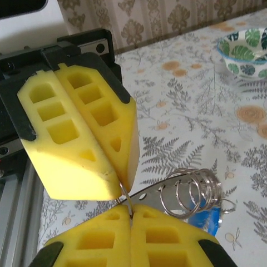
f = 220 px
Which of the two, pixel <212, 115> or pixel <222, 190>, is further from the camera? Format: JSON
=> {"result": "pixel <212, 115>"}
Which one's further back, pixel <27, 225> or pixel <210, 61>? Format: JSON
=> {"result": "pixel <210, 61>"}
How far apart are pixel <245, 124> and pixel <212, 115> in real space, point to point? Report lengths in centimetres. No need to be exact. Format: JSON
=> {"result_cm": 5}
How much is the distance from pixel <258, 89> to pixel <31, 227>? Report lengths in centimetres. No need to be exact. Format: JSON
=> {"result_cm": 40}
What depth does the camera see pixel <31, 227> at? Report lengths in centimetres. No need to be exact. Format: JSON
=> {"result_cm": 27}
